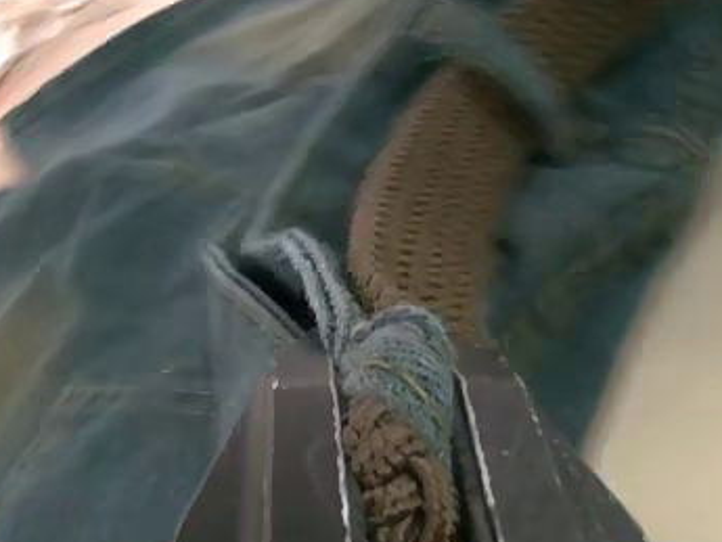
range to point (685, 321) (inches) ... 7
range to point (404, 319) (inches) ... 3
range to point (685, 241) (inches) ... 7
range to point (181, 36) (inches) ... 19
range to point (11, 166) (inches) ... 18
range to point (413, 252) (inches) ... 6
